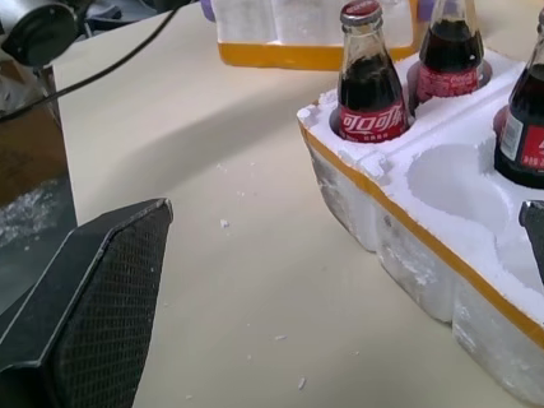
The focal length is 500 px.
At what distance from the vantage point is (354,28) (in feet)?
1.04

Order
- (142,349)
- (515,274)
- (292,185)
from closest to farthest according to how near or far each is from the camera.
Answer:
(142,349)
(515,274)
(292,185)

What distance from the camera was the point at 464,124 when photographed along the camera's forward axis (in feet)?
1.19

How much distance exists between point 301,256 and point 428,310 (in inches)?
4.45

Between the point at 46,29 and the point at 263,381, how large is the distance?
31.8cm

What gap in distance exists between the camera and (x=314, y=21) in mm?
573

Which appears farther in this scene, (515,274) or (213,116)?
(213,116)

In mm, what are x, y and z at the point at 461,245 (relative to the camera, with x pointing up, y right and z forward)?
(-24, 110, 291)

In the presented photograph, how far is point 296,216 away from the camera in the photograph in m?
0.46

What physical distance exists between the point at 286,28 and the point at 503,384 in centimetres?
44.4

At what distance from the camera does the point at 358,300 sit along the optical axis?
0.39 metres

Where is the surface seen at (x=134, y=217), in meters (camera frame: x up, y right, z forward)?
(-0.002, -0.023, 0.084)

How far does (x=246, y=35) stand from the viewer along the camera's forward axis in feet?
2.03

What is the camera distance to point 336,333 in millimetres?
374

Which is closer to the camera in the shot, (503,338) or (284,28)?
(503,338)

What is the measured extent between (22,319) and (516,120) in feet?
1.11

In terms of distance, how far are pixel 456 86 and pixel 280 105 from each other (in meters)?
0.24

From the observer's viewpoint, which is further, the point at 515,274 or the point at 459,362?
the point at 459,362

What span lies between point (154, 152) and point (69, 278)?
0.51 metres

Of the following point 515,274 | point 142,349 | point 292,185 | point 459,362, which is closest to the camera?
point 142,349

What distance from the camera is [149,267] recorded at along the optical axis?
89mm

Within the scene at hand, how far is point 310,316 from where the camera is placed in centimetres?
38.7

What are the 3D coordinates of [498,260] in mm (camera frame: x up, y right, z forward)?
(-31, 126, 280)
